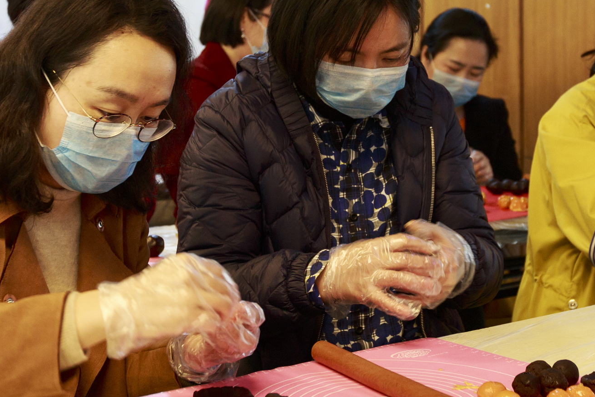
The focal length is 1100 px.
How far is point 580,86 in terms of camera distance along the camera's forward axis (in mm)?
2375

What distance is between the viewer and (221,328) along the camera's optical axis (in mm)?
1401

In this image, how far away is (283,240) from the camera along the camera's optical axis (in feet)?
5.99

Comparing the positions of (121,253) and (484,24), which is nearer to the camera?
(121,253)

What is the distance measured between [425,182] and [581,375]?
1.65ft

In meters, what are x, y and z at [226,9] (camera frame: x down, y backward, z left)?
(-0.55, -3.22, 0.21)

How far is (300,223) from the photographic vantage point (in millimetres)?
1818

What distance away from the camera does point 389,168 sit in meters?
1.92

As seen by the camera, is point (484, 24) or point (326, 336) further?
point (484, 24)

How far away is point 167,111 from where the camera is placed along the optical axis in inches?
60.4

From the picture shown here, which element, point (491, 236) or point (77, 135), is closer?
point (77, 135)

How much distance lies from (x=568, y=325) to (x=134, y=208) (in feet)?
2.42

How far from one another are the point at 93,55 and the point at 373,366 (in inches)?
21.7

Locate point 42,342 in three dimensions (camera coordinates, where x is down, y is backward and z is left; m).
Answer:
(0.16, -1.21, 0.28)

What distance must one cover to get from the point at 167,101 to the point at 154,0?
5.4 inches

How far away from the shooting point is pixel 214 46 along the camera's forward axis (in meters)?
3.21

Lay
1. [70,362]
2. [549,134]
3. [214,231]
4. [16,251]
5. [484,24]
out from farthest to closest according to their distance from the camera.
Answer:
[484,24] → [549,134] → [214,231] → [16,251] → [70,362]

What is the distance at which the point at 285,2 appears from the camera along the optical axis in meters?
1.85

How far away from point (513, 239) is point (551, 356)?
1524 millimetres

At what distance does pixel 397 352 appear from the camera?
1.67 m

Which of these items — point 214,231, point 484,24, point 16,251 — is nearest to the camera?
point 16,251

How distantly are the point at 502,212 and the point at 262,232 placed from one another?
162cm

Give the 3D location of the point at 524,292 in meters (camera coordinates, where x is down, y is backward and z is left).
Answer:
(0.21, -2.43, -0.50)
